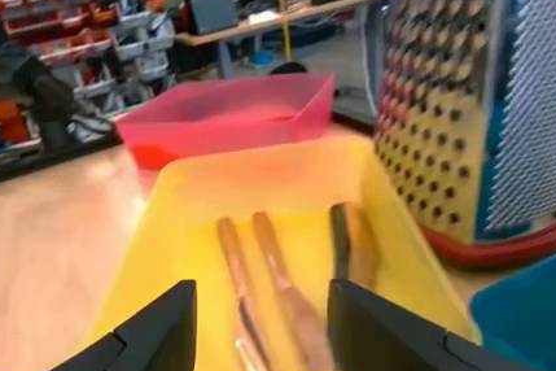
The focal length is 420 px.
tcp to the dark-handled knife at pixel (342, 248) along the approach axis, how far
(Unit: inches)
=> Estimated 8.8 inches.
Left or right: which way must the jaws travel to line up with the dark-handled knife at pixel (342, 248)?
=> Right, no doubt.
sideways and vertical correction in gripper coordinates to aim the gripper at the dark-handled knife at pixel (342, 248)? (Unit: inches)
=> The gripper should go 3.5 inches right and 3.4 inches down.
